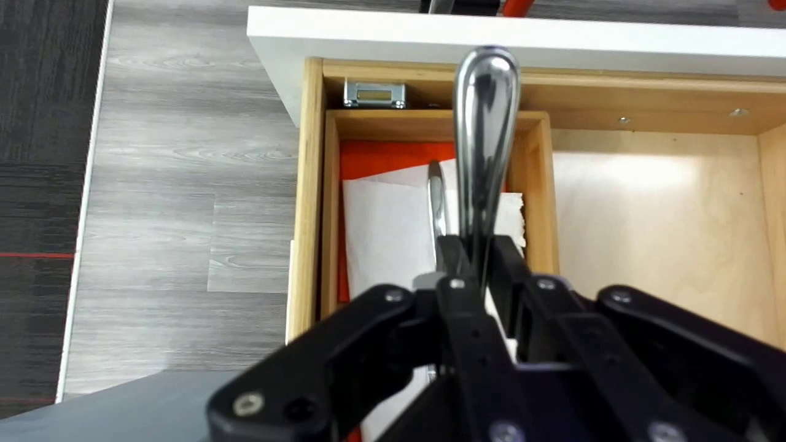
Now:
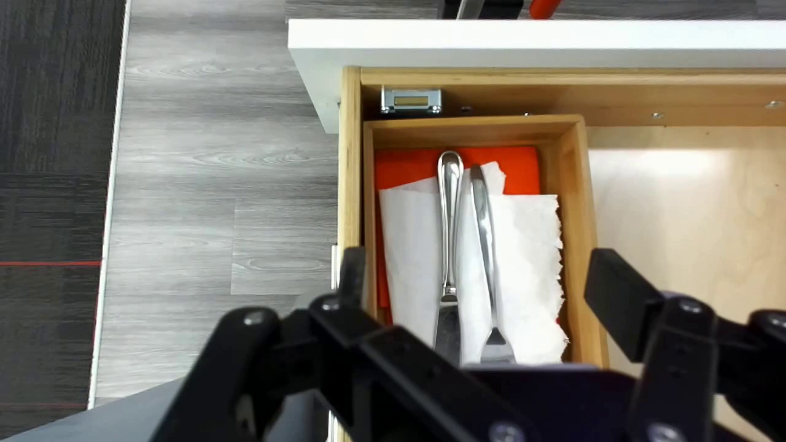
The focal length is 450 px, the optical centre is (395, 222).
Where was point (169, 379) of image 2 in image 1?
[140, 376]
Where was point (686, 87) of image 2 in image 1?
[651, 91]
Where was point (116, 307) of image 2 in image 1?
[88, 301]
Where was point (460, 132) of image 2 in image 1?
[426, 125]
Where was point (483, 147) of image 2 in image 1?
[449, 142]
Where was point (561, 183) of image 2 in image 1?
[526, 182]
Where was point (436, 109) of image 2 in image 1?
[400, 104]
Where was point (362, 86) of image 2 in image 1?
[324, 78]
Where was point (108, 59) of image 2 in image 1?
[89, 49]
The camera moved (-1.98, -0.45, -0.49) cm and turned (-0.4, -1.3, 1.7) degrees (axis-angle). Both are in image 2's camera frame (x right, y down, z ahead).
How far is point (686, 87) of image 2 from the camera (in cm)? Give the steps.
In image 1: (651, 91)
Lens distortion: small
Corrected for the turn = (651, 91) rotated by (0.4, 1.3, -1.7) degrees = (661, 78)
Parallax in x = 661 - 686 = -25 px
Pixels from centre = 661 - 395 = 266 px
Depth = (focal length · move right - pixels from centre · move ahead) / parallax = (450 · (-1.98) - 266 · (-0.49)) / (-25) = (-891 - (-130.34)) / (-25) = -760.66 / (-25) = 30.4 cm
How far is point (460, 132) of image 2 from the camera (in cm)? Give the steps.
In image 1: (426, 125)
Lens distortion: small
Corrected for the turn = (426, 125) rotated by (0.4, 1.3, -1.7) degrees = (433, 121)
Parallax in x = 433 - 460 = -27 px
Pixels from centre = 433 - 395 = 38 px
Depth = (focal length · move right - pixels from centre · move ahead) / parallax = (450 · (-1.98) - 38 · (-0.49)) / (-27) = (-891 - (-18.62)) / (-27) = -872.38 / (-27) = 32.3 cm
